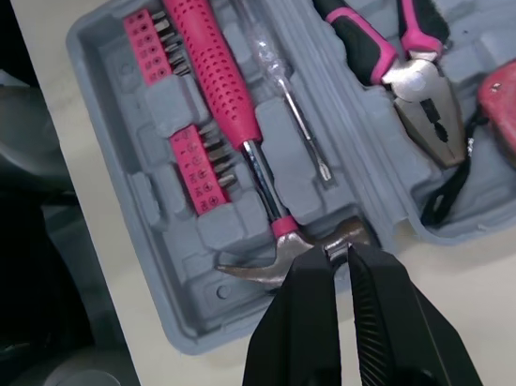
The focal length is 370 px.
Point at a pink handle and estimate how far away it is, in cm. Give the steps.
Location: (221, 81)
Opposite edges: (196, 75), (234, 59)
Span in pixels = √((234 - 196)² + (75 - 59)²) = 41 px
True span ≈ 2.2 cm
Distance = focal length × true span / span in pixels = 370 × 2.2 / 41 = 19.9 cm
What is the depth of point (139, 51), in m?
0.20
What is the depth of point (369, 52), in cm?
17.8
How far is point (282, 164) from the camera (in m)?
0.18
